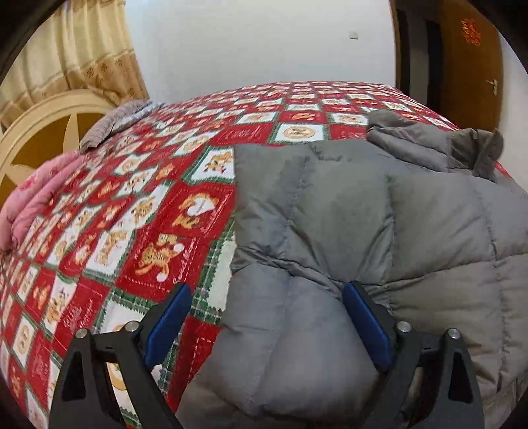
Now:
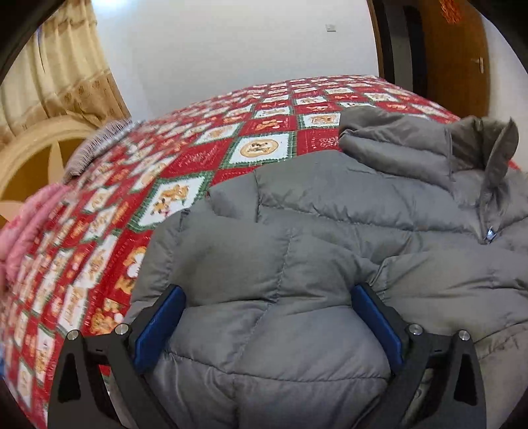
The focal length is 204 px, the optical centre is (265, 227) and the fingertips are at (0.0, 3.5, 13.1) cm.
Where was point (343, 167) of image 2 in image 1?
[373, 150]
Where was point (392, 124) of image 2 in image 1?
[408, 127]
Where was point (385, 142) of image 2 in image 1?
[402, 139]
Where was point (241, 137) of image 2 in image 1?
[281, 123]
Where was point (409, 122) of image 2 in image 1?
[421, 127]
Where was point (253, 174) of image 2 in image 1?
[308, 146]
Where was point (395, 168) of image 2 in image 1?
[409, 158]
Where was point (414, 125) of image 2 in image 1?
[424, 130]
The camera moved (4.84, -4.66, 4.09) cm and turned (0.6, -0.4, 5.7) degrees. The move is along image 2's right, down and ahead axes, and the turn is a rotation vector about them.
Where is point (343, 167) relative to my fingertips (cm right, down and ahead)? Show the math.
In image 1: (373, 150)
Lens distortion: too large to triangulate
Estimated depth: about 15.0 cm
Right of the camera: about 6.2 cm
Down from the camera: about -4.8 cm
Offset = (right, down, depth) - fingertips = (6.2, -4.8, 15.0) - (0.0, 3.5, 13.1) = (6.2, -8.3, 1.9) cm
Between the fingers? no
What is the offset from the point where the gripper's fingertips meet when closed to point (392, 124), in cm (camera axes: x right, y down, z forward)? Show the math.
In image 1: (408, 127)
Lens distortion: too large to triangulate
Estimated depth: about 15.5 cm
Right of the camera: about 12.6 cm
Down from the camera: about -10.3 cm
Offset = (right, down, depth) - fingertips = (12.6, -10.3, 15.5) - (0.0, 3.5, 13.1) = (12.6, -13.8, 2.4) cm
Between the fingers? no
